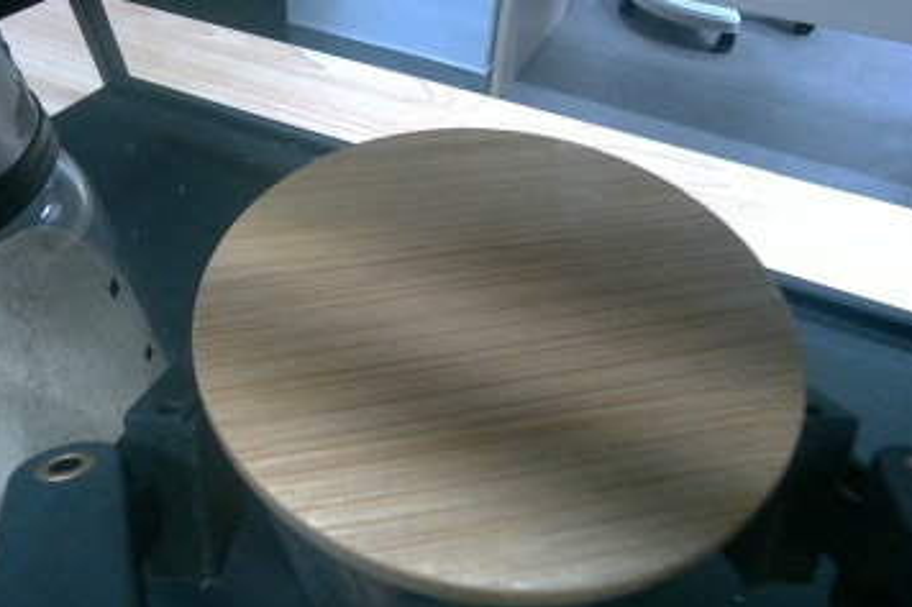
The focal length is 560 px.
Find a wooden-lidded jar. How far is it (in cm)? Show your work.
Location: (498, 357)
Endpoints: (195, 367), (803, 367)
Size in pixels = 803 - 195 = 608 px
Physical size ≈ 7.5 cm
Distance from the camera = focal length · physical size / size in pixels = 560 · 7.5 / 608 = 6.9 cm
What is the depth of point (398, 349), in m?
0.070
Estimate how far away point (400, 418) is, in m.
0.064
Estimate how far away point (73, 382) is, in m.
0.096
